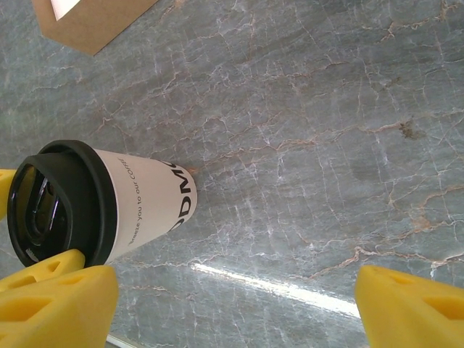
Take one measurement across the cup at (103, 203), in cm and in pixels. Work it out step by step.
Actual size ≈ 13.4 cm
Edge pixels: (8, 202), (196, 204)
Size in the image = √((196 − 8)² + (204 − 202)²) = 188 px
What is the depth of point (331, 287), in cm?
21.8
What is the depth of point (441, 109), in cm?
18.7
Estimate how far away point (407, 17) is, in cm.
19.5
